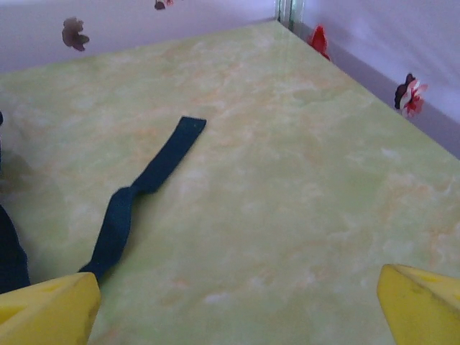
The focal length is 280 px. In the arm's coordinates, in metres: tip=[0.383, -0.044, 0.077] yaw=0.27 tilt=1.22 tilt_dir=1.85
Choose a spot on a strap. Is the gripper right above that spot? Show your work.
Strap: at (119, 215)
Going straight down, the gripper lands at: (243, 338)
Offset right in the image ≈ -0.079 m
Offset up in the image ≈ 0.073 m
Image right, in the arm's axes = (cos(yaw), sin(yaw)) = (cos(0.27), sin(0.27)) = (0.964, 0.267)
Image up, in the arm's axes = (-sin(yaw), cos(yaw)) = (-0.267, 0.964)
Move = offset right · image right + offset up · image up = -0.079 · (0.964, 0.267) + 0.073 · (-0.267, 0.964) = (-0.096, 0.049) m
Target = tip + move = (0.383, -0.044) + (-0.096, 0.049) = (0.287, 0.005) m
Distance to move = √((-0.096)² + 0.049²) = 0.108 m
Lined up (within 0.02 m)? 0.108 ≥ 0.02, so no
